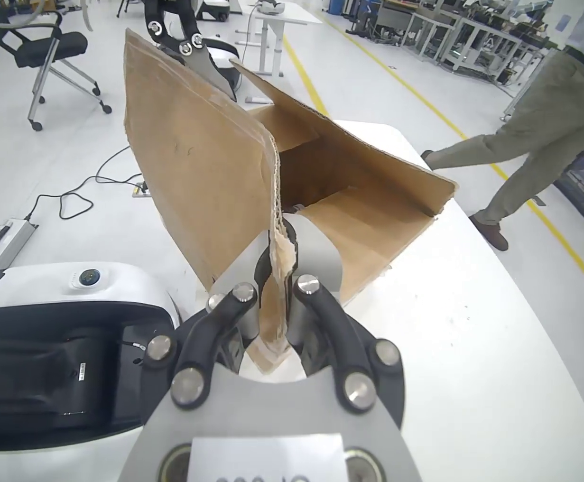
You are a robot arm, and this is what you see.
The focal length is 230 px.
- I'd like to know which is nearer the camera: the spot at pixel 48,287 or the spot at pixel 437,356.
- the spot at pixel 437,356
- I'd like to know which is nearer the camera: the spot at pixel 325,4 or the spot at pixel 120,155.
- the spot at pixel 120,155
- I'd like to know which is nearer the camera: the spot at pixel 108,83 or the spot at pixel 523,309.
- the spot at pixel 523,309
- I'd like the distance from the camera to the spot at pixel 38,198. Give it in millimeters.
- 1033 mm
